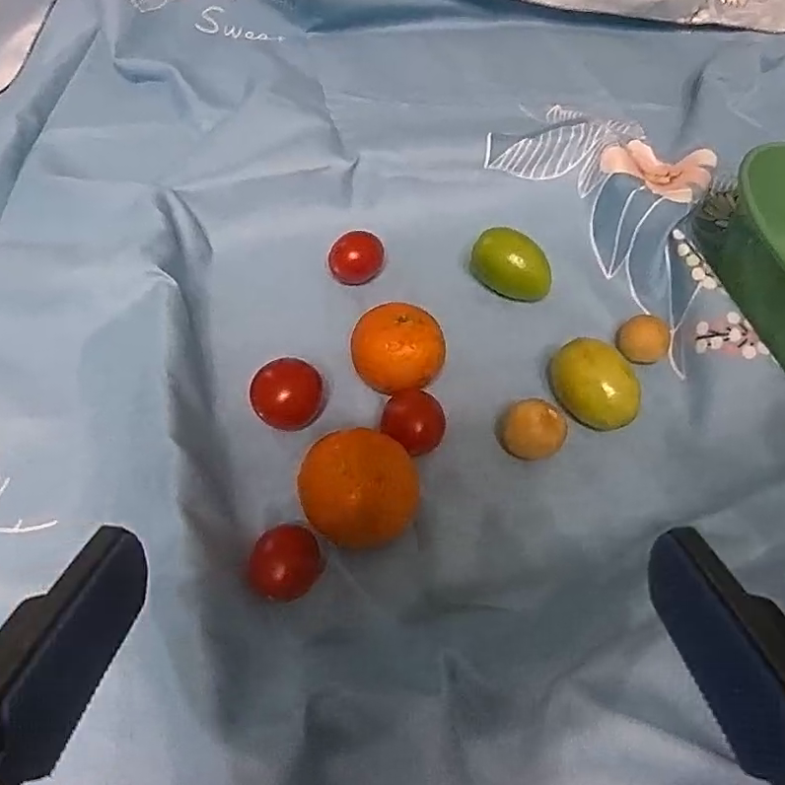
the small red tomato near x=285, y=559 vs the light blue flowered cloth near x=455, y=773, which is further away My answer is the small red tomato.
How wide do my fingers need to spread to hold the fruit near x=356, y=474? Close to 4.4 centimeters.
Please compute the straight-line distance between the small red tomato near x=285, y=559 and the light blue flowered cloth near x=455, y=773. I'd say 9.7 centimeters.
